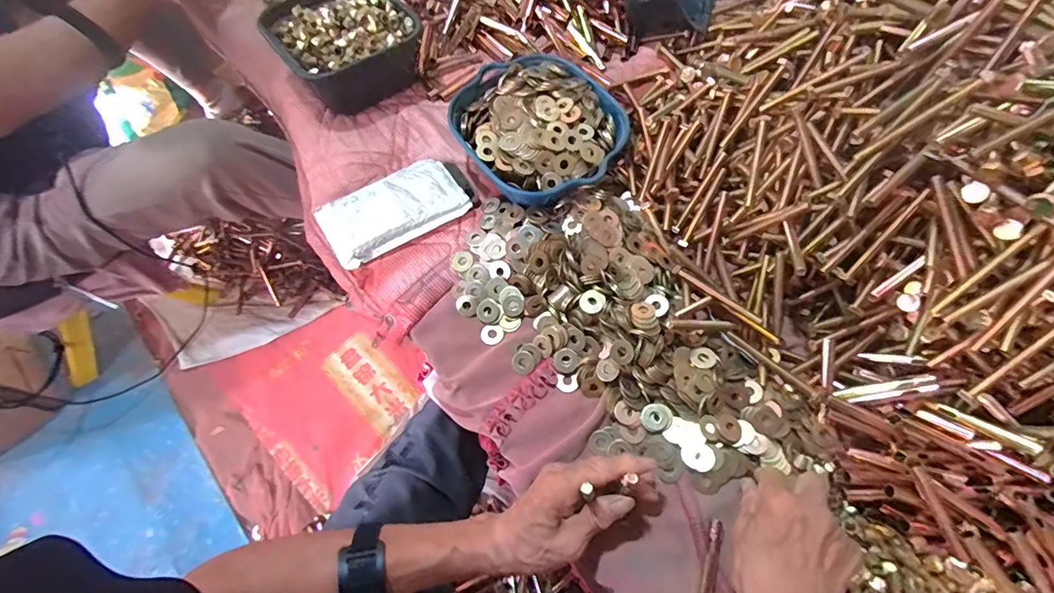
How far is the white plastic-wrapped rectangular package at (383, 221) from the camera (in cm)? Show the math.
Opposite edges: (328, 243), (463, 175)
True size ≈ 18.1 cm
Apparent size = √((463 - 328)² + (243 - 175)²) = 151 px
Focal length ≈ 460 px
Depth = focal length · true size / apparent size = 460 · 18.1 / 151 = 55.1 cm
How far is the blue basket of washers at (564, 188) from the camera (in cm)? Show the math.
Opposite edges: (480, 68), (595, 183)
True size ≈ 19.8 cm
Apparent size = √((595 - 480)² + (183 - 68)²) = 163 px
Depth = focal length · true size / apparent size = 460 · 19.8 / 163 = 55.9 cm
